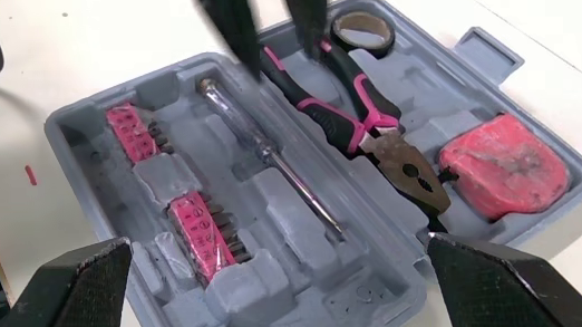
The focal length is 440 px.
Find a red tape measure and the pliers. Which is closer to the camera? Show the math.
Red tape measure: at (504, 174), depth ~ 22.9 cm
Pliers: at (365, 131), depth ~ 25.3 cm
Compare the depths: 22.9 < 25.3
Answer: red tape measure
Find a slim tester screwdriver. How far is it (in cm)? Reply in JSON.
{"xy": [243, 130], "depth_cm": 26.1}
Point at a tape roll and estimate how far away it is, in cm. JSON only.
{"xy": [362, 28], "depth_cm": 30.7}
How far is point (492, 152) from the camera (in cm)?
23.8
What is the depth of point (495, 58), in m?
0.26
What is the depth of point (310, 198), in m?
0.23
